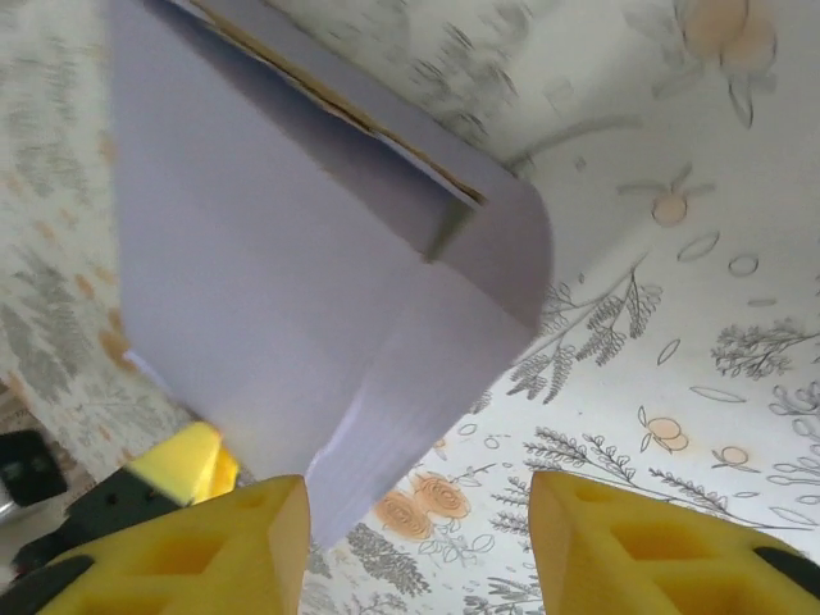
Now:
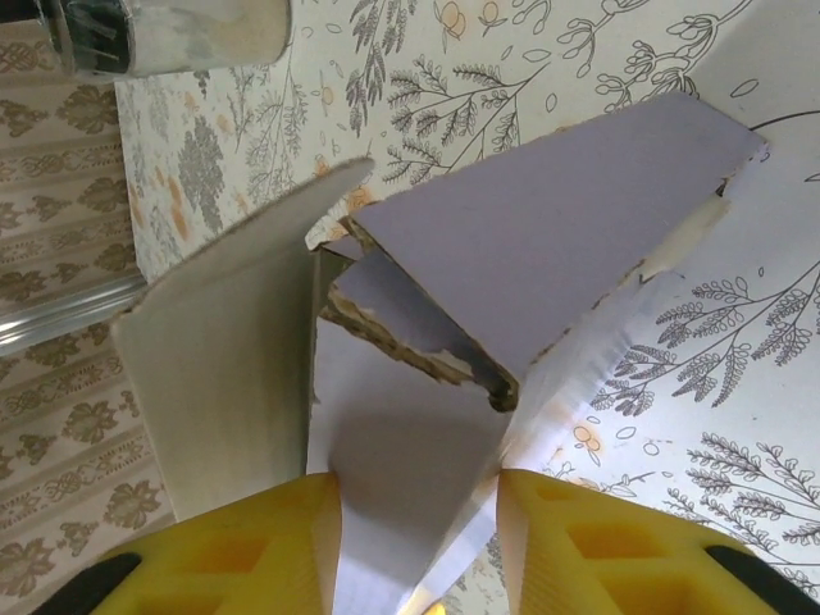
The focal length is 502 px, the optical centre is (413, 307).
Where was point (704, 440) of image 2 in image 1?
[537, 433]
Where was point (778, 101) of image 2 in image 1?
[591, 110]
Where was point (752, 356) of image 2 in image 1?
[576, 357]
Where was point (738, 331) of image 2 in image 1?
[563, 334]
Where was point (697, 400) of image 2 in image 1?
[530, 398]
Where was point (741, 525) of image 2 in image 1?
hidden
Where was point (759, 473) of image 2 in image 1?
[585, 460]
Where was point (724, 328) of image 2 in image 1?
[551, 331]
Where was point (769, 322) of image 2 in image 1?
[590, 326]
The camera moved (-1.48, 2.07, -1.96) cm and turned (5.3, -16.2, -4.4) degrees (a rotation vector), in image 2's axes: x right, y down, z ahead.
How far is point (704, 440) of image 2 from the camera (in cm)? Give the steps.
Same point in image 1: (537, 433)
Lens distortion: small
With the camera's turn undone = (537, 433) rotated by (-5.3, 16.2, 4.4) degrees = (696, 519)
Shift in y = 519 − 440 = 79 px
Pixels from centre = 519 − 307 = 212 px
Depth = (focal length × move down − pixels from centre × move ahead) ÷ shift = (502 × 2.07 − 212 × (-1.96)) ÷ 79 = (1039.14 − (-415.52)) ÷ 79 = 1454.66 ÷ 79 = 18.4 cm
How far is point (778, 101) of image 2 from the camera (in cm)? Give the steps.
Same point in image 1: (591, 110)
Lens distortion: small
With the camera's turn undone = (591, 110) rotated by (-5.3, 16.2, 4.4) degrees = (780, 157)
Shift in y = 157 − 101 = 56 px
Pixels from centre = 157 − 307 = -150 px
Depth = (focal length × move down − pixels from centre × move ahead) ÷ shift = (502 × 2.07 − (-150) × (-1.96)) ÷ 56 = (1039.14 − 294) ÷ 56 = 745.14 ÷ 56 = 13.3 cm
